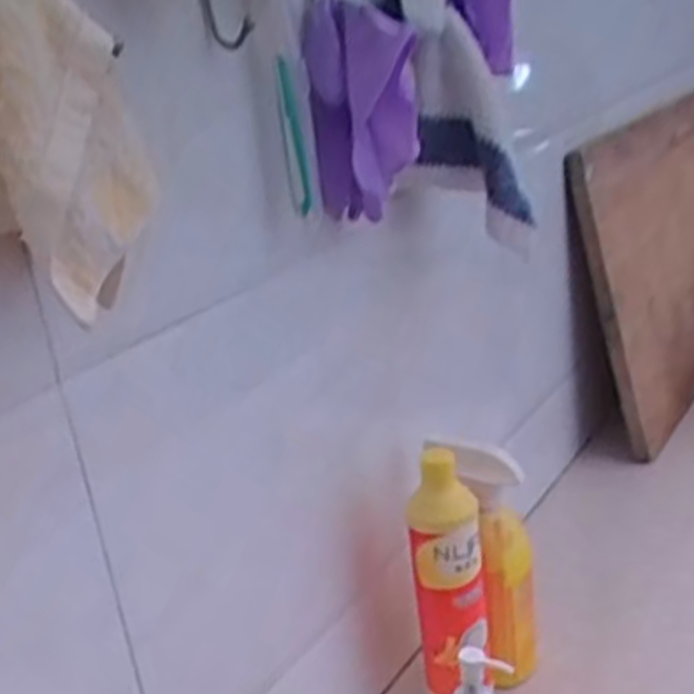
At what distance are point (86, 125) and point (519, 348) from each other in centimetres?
75.8

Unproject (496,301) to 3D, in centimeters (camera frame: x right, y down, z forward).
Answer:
(15.8, -4.7, 105.7)

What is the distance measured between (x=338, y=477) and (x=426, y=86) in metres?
0.339

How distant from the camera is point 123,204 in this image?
1.617 feet

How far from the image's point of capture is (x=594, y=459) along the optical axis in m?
1.278

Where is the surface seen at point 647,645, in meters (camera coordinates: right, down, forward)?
(0.284, 0.282, 0.921)

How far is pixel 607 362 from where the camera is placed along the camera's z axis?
4.088ft

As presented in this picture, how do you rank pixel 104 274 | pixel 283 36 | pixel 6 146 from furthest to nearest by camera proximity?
pixel 283 36
pixel 104 274
pixel 6 146

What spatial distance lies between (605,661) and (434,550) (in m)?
0.234

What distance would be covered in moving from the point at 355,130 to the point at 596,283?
59.3cm

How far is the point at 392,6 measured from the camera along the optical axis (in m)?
0.757

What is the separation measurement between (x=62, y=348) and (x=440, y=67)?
0.396 metres

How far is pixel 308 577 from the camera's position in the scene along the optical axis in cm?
82.0

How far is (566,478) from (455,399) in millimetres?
169

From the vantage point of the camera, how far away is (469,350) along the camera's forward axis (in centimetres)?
113.8

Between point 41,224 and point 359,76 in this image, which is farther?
point 359,76

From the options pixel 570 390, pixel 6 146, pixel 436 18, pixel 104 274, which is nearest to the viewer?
pixel 6 146

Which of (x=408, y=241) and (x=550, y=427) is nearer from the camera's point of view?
(x=408, y=241)

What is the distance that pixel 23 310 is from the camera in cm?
53.5

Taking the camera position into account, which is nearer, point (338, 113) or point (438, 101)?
point (338, 113)

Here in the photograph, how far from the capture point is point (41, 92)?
0.445m

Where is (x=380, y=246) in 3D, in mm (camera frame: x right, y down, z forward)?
(32, -96, 973)

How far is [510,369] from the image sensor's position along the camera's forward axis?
117.0 cm
